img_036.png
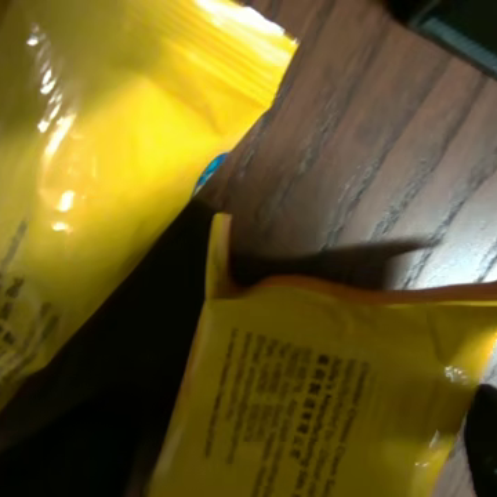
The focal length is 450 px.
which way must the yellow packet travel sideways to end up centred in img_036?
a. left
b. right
a.
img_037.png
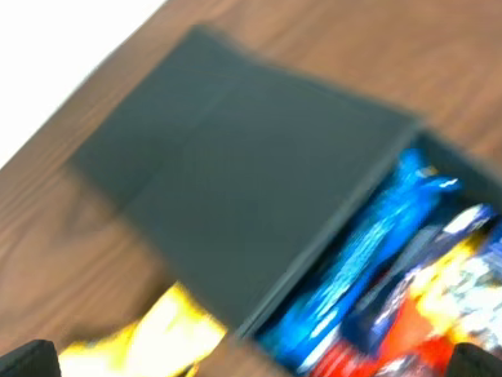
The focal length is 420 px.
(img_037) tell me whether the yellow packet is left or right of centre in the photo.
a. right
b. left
b.
